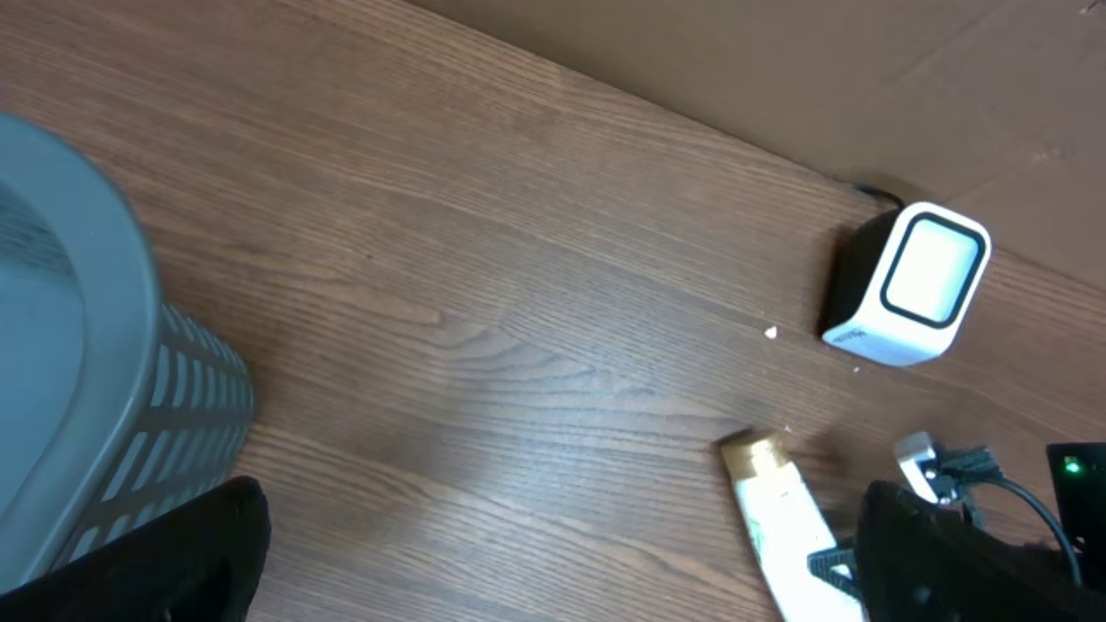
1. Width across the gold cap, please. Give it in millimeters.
I'd estimate 45 millimeters.
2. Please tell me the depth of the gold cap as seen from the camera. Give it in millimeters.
Close to 445 millimeters.
